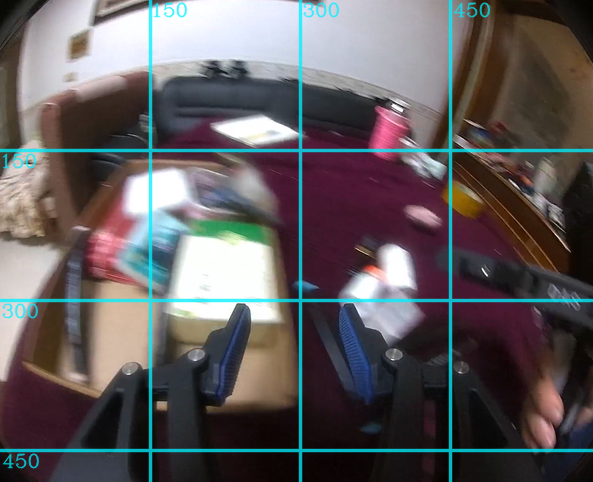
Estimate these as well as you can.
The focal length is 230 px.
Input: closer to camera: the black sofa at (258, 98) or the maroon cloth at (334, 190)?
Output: maroon cloth
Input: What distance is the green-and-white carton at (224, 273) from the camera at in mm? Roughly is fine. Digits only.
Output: 170
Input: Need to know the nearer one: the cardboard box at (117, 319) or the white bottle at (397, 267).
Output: cardboard box
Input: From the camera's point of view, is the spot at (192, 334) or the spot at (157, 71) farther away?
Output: spot at (157, 71)
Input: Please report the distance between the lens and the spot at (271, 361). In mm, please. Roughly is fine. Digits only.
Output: 166
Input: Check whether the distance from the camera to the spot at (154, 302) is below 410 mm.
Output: Yep
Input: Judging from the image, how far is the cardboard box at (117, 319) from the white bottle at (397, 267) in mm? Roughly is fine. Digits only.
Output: 293
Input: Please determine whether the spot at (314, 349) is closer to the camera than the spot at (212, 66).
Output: Yep
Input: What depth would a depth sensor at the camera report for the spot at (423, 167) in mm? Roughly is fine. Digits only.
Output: 629
